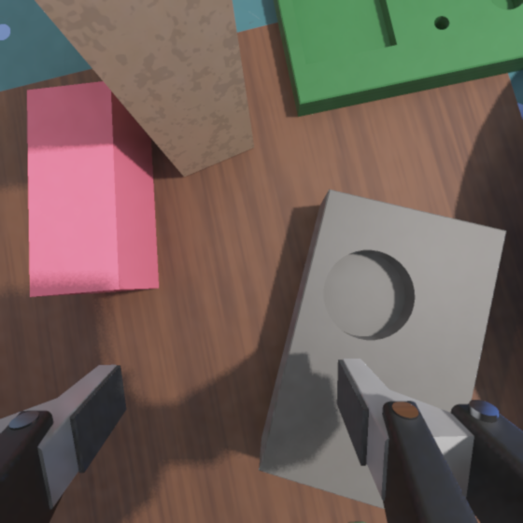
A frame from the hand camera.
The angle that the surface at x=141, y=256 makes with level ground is 90°.
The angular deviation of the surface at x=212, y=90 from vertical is 0°.
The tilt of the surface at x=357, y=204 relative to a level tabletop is 0°.
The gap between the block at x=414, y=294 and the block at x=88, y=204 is 6 cm.
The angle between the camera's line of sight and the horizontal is 85°.
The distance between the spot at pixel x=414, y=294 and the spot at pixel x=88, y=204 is 12 cm.
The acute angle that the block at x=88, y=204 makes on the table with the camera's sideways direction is 85°.
